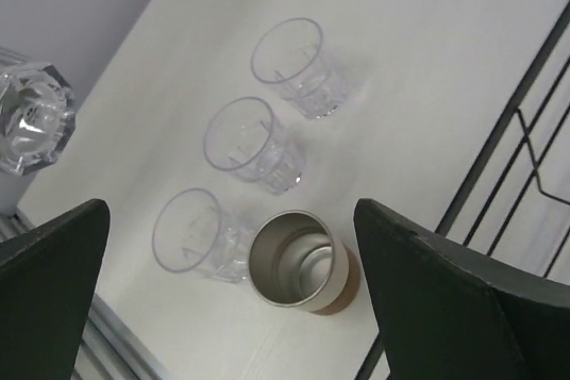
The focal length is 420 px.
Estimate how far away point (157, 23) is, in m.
0.796
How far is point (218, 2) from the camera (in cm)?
70.9
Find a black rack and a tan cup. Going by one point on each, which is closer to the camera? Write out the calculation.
Black rack: at (519, 95), depth: about 22.3 cm
Tan cup: at (301, 269), depth: about 37.9 cm
Depths: 22.3 < 37.9
Answer: black rack
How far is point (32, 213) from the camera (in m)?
0.738
